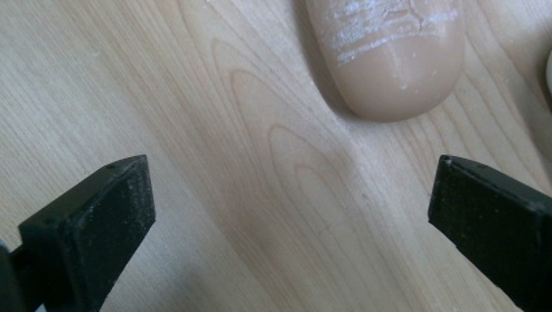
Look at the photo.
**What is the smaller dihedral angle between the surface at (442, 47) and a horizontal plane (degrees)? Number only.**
12

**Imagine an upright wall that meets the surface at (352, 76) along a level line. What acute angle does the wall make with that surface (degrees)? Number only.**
53

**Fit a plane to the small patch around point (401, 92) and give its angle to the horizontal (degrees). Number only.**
20

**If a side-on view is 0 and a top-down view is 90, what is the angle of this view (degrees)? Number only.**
84

